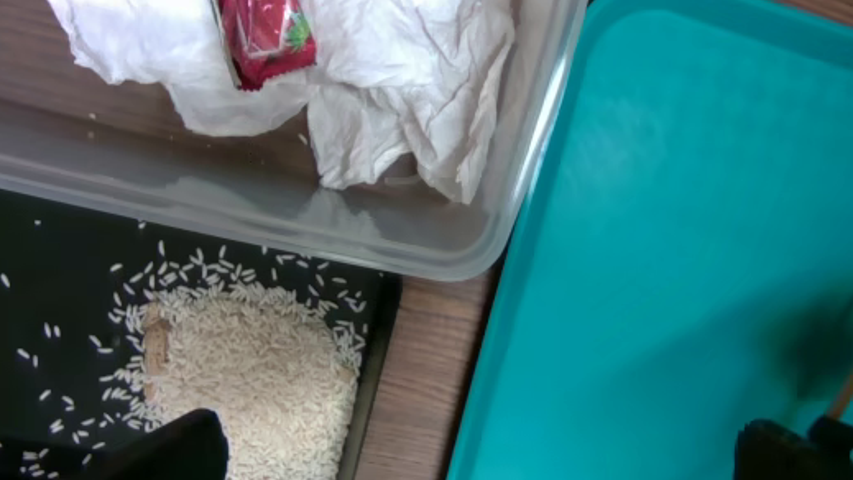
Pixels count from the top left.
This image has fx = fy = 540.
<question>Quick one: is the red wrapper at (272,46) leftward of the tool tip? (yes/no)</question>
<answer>Yes.</answer>
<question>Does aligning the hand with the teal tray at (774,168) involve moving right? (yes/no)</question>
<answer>Yes.</answer>
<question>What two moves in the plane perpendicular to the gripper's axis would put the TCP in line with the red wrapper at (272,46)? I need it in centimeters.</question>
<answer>Shift 8.7 centimeters left and 5.1 centimeters up.</answer>
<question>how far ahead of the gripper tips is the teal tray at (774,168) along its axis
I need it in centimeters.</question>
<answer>20.8 centimeters in the pointing direction.</answer>
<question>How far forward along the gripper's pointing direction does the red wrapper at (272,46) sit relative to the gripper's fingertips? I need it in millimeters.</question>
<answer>Roughly 163 millimeters.</answer>
